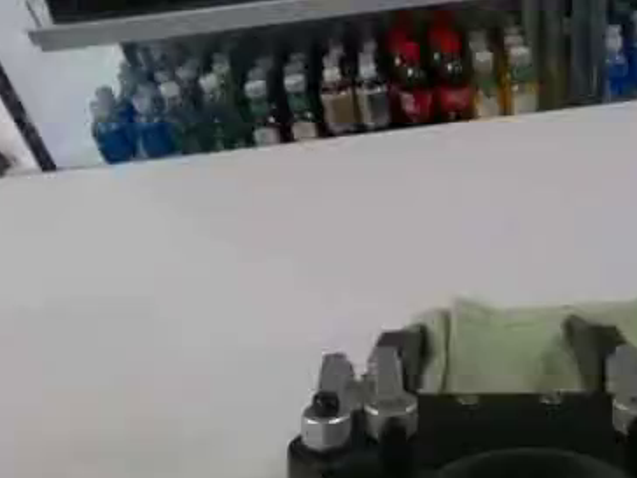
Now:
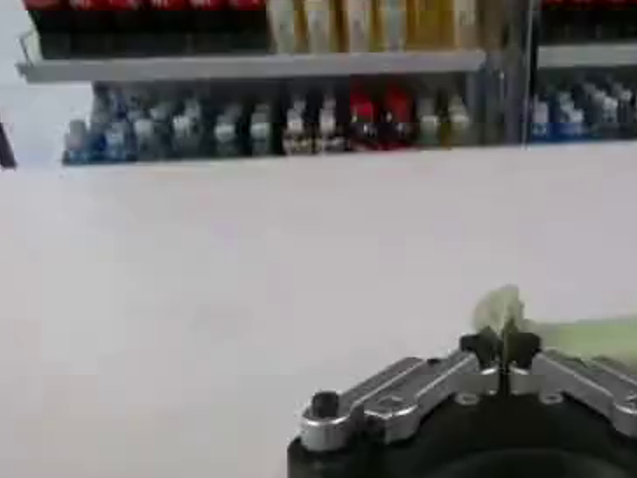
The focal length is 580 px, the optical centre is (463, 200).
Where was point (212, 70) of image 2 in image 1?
[233, 20]
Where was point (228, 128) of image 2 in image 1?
[259, 84]
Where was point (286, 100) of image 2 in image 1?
[321, 45]
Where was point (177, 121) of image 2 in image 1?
[204, 81]
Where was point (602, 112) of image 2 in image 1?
out of view
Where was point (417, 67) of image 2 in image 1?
out of view
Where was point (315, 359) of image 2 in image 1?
out of view
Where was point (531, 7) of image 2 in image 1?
out of view
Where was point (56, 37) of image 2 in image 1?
out of view
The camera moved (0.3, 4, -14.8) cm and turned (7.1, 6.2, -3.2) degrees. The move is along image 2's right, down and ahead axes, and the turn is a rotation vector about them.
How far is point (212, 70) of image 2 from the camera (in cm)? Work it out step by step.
Match in image 1: (233, 20)
Lens distortion: small
With the camera's turn undone = (233, 20) rotated by (-7.1, -6.2, 3.2) degrees = (175, 75)
Shift in x = 175 - 212 = -37 px
Pixels from centre = 175 - 463 = -288 px
Depth = (focal length * move right - pixels from centre * move ahead) / shift = (580 * 0.3 - (-288) * (-14.8)) / (-37) = (174 - 4262.4) / (-37) = -4088.4 / (-37) = 110.5 cm
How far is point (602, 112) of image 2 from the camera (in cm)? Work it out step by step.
Match in image 1: out of view, so can't triangulate
Depth by eye ~ 132.6 cm
